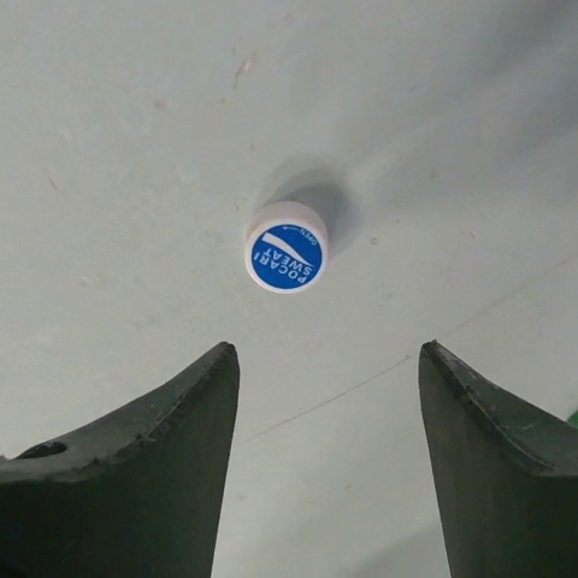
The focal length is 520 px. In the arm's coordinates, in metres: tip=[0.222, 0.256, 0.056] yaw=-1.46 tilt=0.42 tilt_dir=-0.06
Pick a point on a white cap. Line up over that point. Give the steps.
White cap: at (288, 235)
Spot straight below the gripper: (319, 289)
Error right in the image: about -0.010 m
Error up in the image: about 0.021 m
Image right, in the arm's axes = (cos(yaw), sin(yaw)) = (cos(-1.46), sin(-1.46)) = (0.111, -0.994)
Image up, in the arm's axes = (-sin(yaw), cos(yaw)) = (0.994, 0.111)
Move = error right * image right + error up * image up = -0.010 * (0.111, -0.994) + 0.021 * (0.994, 0.111) = (0.020, 0.012) m
Goal = tip + move = (0.222, 0.256) + (0.020, 0.012) = (0.242, 0.268) m
Distance to move = sqrt(0.020^2 + 0.012^2) = 0.023 m
Lined up before the move (within 0.02 m)? 0.023 >= 0.02, so no
